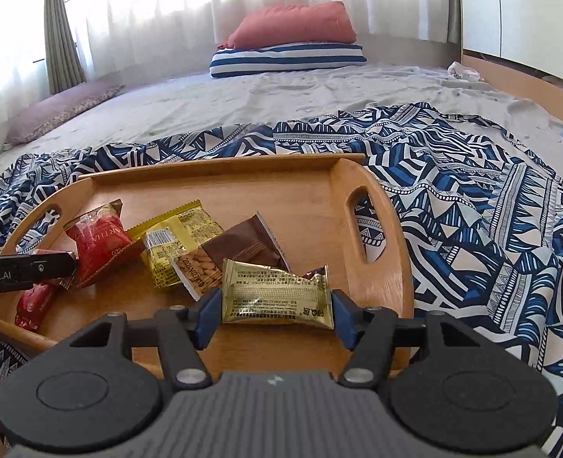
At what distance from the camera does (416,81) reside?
74.8 cm

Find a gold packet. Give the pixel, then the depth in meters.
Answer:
[278,297], 0.142 meters

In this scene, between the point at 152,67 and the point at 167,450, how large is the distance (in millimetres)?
1741

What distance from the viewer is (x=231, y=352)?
149mm

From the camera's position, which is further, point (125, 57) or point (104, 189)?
point (125, 57)

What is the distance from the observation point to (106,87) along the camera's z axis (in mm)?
1227

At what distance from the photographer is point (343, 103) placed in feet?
1.772

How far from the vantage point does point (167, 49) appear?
49.57 inches

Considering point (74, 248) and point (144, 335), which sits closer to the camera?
point (144, 335)

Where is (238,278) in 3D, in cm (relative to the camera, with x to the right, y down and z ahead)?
(-2.2, 2.6, 14.8)

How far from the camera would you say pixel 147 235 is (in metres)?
0.207

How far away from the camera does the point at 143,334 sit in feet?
0.263

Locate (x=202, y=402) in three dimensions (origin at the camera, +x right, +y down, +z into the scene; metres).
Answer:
(-0.015, 0.034, 0.048)

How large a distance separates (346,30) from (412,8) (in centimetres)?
55.3

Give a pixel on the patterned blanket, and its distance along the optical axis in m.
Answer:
(492, 218), 0.223 m

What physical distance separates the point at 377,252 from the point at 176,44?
1.589m

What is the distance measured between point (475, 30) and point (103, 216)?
4.890 ft

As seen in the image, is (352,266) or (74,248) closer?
(352,266)

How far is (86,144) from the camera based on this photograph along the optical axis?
1.769 feet
